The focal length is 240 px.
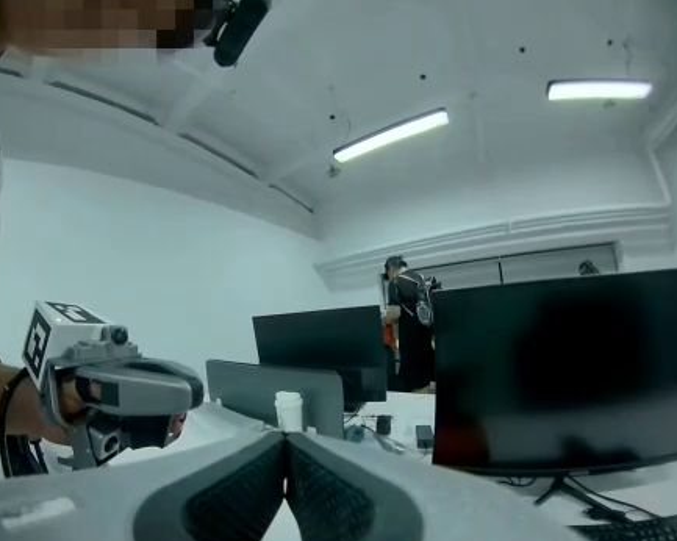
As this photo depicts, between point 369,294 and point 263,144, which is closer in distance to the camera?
point 263,144

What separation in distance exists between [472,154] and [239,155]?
3201 millimetres

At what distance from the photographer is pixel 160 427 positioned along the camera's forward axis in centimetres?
13.9

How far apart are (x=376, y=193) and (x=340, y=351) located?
344.0 centimetres

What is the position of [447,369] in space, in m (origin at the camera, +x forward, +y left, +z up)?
(0.406, -0.208, -0.173)

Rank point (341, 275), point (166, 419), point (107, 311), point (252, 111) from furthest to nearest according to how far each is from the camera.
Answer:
point (341, 275) → point (252, 111) → point (107, 311) → point (166, 419)

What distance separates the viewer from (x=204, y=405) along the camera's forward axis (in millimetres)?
895

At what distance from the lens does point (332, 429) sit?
0.667 meters

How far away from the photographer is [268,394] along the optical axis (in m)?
0.806

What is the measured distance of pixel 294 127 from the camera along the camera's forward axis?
8.845 feet

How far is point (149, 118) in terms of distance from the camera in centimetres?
185.3

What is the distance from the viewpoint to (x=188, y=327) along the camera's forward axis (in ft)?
5.588

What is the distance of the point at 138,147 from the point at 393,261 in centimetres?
268.3

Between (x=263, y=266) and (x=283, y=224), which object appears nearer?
(x=263, y=266)

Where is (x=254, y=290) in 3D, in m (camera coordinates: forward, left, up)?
(2.517, 0.934, -0.203)

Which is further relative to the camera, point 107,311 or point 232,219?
point 232,219

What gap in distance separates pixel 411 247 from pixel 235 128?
265.0 centimetres

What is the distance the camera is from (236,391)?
0.890 m

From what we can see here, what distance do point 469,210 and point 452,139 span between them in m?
0.954

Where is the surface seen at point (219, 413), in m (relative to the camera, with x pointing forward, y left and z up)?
(0.822, 0.505, -0.622)

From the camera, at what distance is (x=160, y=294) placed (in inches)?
61.11

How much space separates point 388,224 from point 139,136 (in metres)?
3.375

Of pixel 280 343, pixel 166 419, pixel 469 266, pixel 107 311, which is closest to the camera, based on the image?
pixel 166 419
